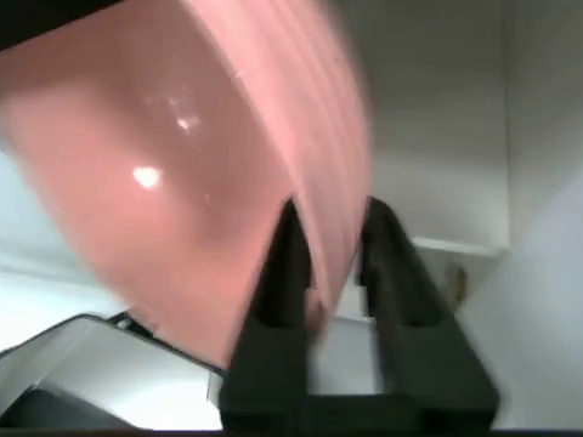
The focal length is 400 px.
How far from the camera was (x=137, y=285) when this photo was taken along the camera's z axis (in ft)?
0.550

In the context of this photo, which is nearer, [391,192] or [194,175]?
[194,175]

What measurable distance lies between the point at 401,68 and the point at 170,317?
1.057ft

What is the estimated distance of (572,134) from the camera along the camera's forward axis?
0.226 meters

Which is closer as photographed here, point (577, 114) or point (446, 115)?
point (577, 114)

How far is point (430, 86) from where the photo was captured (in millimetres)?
359

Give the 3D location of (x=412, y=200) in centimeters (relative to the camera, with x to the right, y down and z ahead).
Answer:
(9.8, -1.4, 31.4)

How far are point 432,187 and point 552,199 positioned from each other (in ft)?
0.294

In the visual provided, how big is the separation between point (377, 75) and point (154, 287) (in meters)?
0.303

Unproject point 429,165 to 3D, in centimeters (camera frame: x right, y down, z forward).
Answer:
(11.6, -4.4, 32.4)

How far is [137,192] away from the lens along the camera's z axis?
0.176m

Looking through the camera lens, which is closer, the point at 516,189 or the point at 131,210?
the point at 131,210

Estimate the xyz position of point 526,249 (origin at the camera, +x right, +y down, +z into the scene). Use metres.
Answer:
(0.166, 0.022, 0.268)

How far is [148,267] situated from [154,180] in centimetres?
3.8

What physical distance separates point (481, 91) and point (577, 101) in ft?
0.412

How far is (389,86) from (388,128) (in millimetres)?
48

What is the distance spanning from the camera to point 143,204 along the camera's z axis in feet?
0.572

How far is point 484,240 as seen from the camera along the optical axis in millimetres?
287

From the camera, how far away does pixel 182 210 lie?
17.2cm

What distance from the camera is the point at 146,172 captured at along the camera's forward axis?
176 millimetres

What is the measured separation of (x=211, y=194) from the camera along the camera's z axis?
0.553 feet
